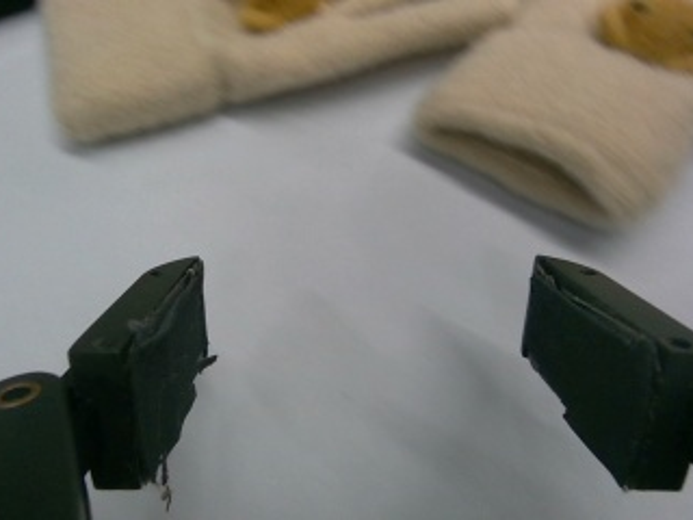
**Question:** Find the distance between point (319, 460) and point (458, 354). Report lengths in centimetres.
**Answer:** 4.5 cm

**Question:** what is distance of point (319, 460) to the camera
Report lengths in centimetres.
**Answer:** 11.2 cm

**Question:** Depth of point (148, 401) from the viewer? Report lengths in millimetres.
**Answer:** 66 mm

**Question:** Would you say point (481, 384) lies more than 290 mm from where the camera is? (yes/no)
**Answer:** no

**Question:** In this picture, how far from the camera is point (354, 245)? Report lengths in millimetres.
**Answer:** 140 mm

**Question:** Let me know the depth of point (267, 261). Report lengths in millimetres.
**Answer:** 137 mm

